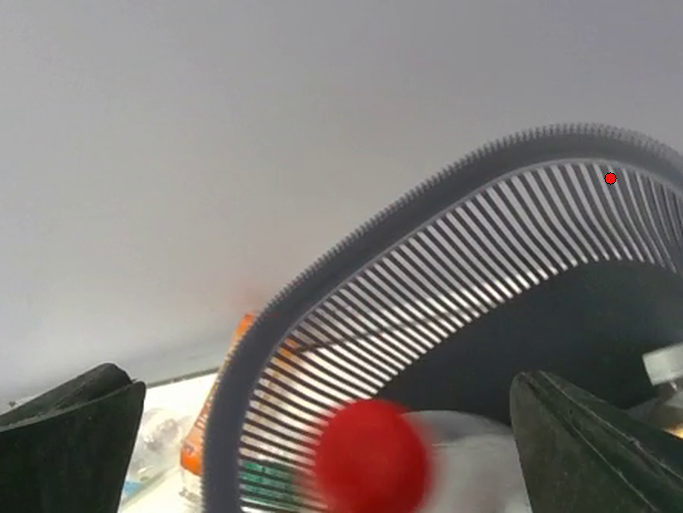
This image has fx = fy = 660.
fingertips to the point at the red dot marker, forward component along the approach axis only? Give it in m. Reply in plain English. 0.128 m along the approach axis.
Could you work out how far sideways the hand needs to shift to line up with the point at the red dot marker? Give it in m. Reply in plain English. Roughly 0.115 m to the right.
